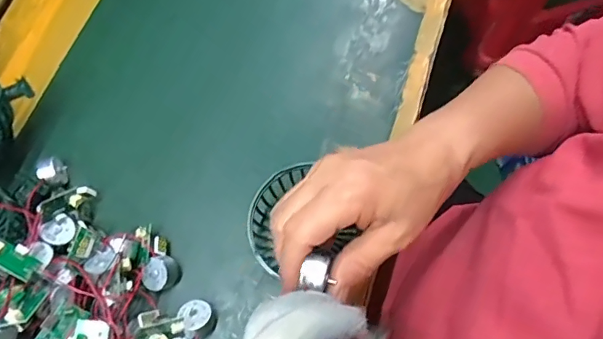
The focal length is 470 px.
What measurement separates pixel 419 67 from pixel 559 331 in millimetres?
231

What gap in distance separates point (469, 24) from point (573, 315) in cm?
110.1

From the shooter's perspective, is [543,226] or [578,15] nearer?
[543,226]

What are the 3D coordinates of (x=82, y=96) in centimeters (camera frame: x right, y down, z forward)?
(-19.6, -6.6, 41.7)

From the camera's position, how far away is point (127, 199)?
0.379 m

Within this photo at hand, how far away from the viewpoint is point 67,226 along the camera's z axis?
33.6 centimetres

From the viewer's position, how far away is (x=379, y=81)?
393 millimetres

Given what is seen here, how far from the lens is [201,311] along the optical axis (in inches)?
12.69

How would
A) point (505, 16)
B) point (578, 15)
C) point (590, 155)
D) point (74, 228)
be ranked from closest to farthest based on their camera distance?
point (590, 155) < point (74, 228) < point (578, 15) < point (505, 16)

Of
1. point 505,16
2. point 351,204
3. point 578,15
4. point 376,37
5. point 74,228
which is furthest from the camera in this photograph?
point 505,16

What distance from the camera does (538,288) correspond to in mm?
258

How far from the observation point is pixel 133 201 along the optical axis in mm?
380

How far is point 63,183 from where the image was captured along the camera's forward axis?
0.366 metres

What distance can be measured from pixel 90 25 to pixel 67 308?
0.269m

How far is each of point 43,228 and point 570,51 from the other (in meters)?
0.391

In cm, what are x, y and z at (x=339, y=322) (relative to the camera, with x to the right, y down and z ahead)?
(1.4, 5.8, 17.7)

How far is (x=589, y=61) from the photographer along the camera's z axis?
0.322 m

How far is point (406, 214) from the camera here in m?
0.243

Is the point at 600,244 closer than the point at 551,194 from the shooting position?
Yes

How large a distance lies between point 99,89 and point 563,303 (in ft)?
1.290

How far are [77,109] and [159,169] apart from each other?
0.093 metres

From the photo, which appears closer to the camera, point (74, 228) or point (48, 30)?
point (74, 228)

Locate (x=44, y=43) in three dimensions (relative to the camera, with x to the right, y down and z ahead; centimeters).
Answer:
(-23.7, -11.6, 43.0)
